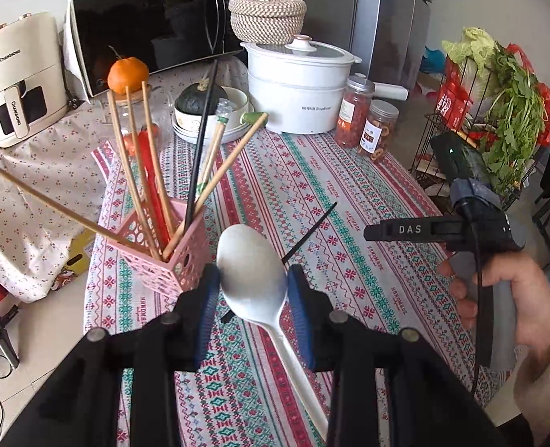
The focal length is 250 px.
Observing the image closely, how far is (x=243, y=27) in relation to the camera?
0.378 metres

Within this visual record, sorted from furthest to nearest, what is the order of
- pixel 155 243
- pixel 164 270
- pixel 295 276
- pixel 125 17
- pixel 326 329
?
pixel 125 17 → pixel 155 243 → pixel 164 270 → pixel 295 276 → pixel 326 329

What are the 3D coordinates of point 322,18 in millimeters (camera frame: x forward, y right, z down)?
(517, 156, -584)

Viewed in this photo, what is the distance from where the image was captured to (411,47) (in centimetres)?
73.6

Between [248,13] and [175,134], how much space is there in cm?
30.2

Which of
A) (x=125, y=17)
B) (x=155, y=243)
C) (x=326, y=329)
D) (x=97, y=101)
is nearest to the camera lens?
(x=326, y=329)

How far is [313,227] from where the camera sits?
34.8 cm

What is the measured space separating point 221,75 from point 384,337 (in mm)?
751

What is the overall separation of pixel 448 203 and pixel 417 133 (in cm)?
109.3

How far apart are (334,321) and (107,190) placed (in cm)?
42.7

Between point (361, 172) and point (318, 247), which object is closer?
point (318, 247)

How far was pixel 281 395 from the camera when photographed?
0.205 meters

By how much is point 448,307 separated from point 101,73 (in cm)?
74.0

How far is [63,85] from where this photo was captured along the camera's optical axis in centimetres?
34.1

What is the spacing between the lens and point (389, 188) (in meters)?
0.418

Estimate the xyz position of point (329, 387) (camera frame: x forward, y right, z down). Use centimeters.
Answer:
(21.2, 6.1, 17.2)

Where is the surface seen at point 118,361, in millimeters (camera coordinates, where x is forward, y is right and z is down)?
(60, -50, 47)

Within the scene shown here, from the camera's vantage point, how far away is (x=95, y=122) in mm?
431

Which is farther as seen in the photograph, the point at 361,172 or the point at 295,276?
the point at 361,172

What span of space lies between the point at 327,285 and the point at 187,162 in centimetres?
31.8

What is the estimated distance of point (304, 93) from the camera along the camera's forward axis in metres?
0.406

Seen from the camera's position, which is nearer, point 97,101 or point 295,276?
point 295,276

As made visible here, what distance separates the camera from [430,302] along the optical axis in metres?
0.277
